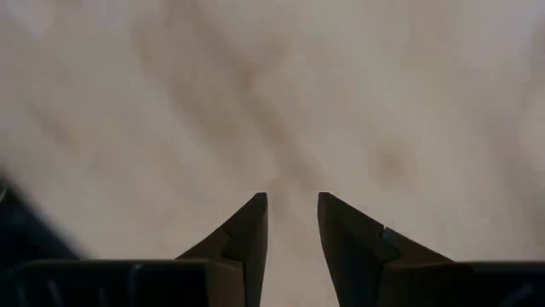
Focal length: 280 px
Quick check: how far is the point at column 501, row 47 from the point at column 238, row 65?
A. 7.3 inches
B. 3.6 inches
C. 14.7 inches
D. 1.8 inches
A
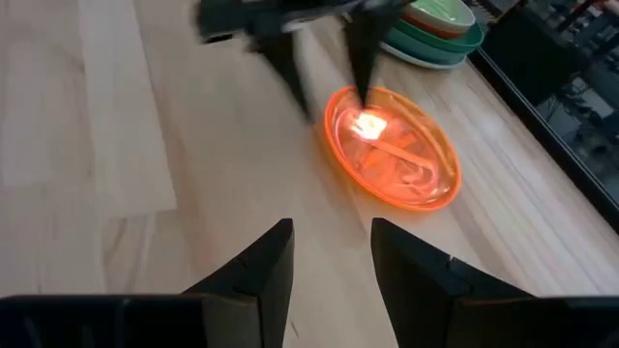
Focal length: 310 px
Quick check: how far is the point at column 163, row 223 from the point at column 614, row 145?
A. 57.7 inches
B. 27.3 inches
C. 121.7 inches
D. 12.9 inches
C
